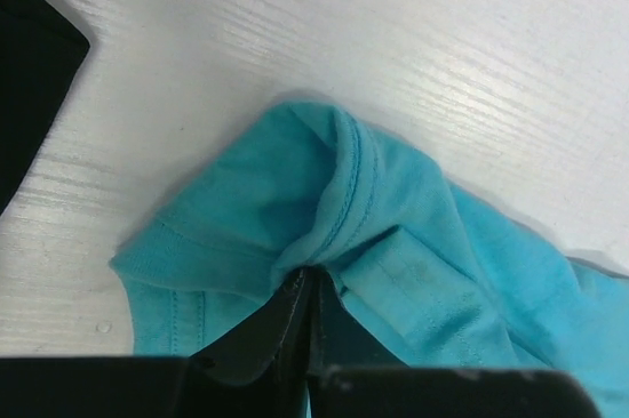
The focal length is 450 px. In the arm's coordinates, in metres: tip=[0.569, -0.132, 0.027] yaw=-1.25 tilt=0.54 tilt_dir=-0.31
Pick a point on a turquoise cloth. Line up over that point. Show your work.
Turquoise cloth: pixel (450, 283)
Going straight down, the gripper lands at: (306, 271)
Error right in the image ≈ 0.052 m
Error up in the image ≈ -0.010 m
Image right, in the arm's axes = (cos(yaw), sin(yaw)) = (cos(-1.25), sin(-1.25)) = (0.315, -0.949)
Image up, in the arm's axes = (-sin(yaw), cos(yaw)) = (0.949, 0.315)
Move = error right × image right + error up × image up = 0.052 × (0.315, -0.949) + (-0.010) × (0.949, 0.315) = (0.007, -0.052) m
Goal = tip + move = (0.569, -0.132) + (0.007, -0.052) = (0.576, -0.184) m
Length of the move = √(0.007² + (-0.052)²) = 0.052 m
Lined up already (within 0.02 m)? 0.052 ≥ 0.02, so no
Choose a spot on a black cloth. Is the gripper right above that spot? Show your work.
Black cloth: pixel (23, 51)
Going straight down, the gripper lands at: (306, 271)
Error right in the image ≈ -0.063 m
Error up in the image ≈ 0.075 m
Image right, in the arm's axes = (cos(yaw), sin(yaw)) = (cos(-1.25), sin(-1.25)) = (0.315, -0.949)
Image up, in the arm's axes = (-sin(yaw), cos(yaw)) = (0.949, 0.315)
Move = error right × image right + error up × image up = -0.063 × (0.315, -0.949) + 0.075 × (0.949, 0.315) = (0.051, 0.083) m
Goal = tip + move = (0.569, -0.132) + (0.051, 0.083) = (0.620, -0.049) m
Length of the move = √(0.051² + 0.083²) = 0.097 m
Lined up (within 0.02 m)? 0.097 ≥ 0.02, so no
